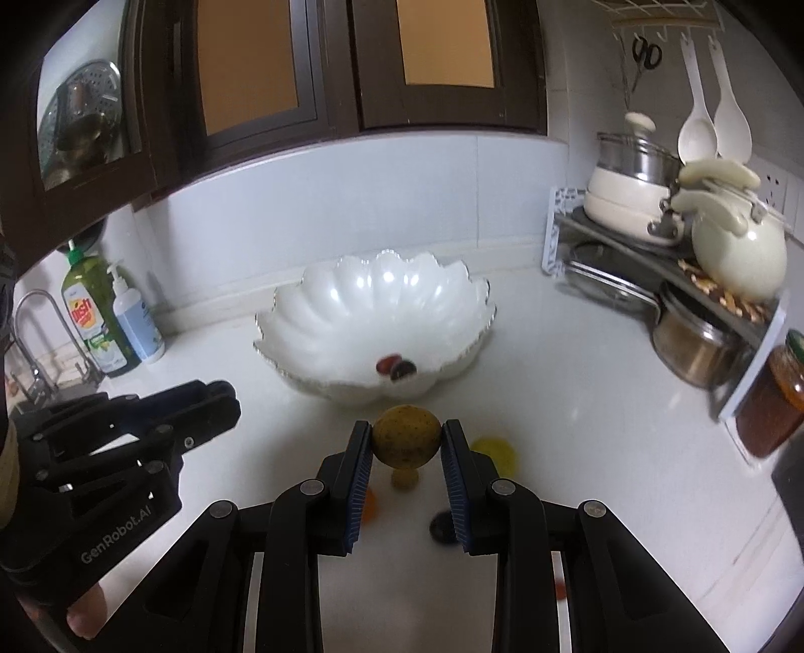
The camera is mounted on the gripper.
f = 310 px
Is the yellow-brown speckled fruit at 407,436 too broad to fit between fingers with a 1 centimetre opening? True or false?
true
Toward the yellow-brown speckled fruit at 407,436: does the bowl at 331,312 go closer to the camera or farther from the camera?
closer
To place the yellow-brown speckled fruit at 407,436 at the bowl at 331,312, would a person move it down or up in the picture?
up
